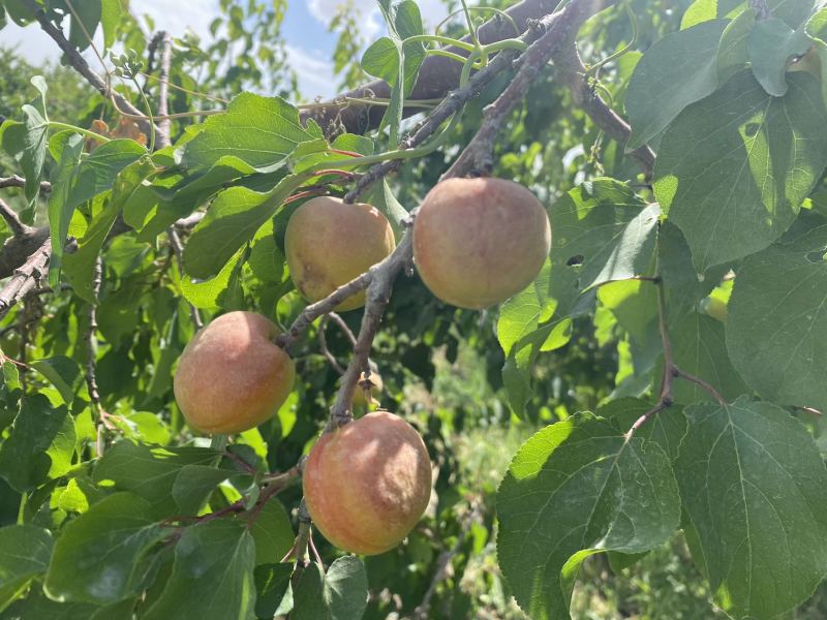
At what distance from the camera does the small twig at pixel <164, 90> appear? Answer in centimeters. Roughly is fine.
Maybe 67 cm.

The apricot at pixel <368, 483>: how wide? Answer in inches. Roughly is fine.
Roughly 2 in.

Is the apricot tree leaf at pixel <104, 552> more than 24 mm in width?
Yes.

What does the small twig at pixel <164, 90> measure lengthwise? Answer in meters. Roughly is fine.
I make the small twig at pixel <164, 90> about 0.07 m.

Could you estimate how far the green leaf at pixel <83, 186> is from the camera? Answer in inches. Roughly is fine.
Looks like 15 in.

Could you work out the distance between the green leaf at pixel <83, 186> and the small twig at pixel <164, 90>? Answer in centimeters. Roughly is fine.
It comes to 30 cm.

